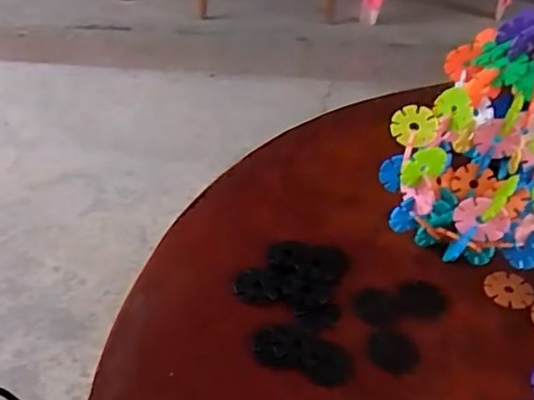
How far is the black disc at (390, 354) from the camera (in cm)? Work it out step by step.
Opposite edges: (367, 351), (418, 352)
Real span ≈ 3.3 cm
Span in the image = √((418 − 367)² + (352 − 351)²) = 51 px
Focal length ≈ 570 px
Distance from the camera = focal length × real span / span in the image = 570 × 3.3 / 51 = 36.9 cm
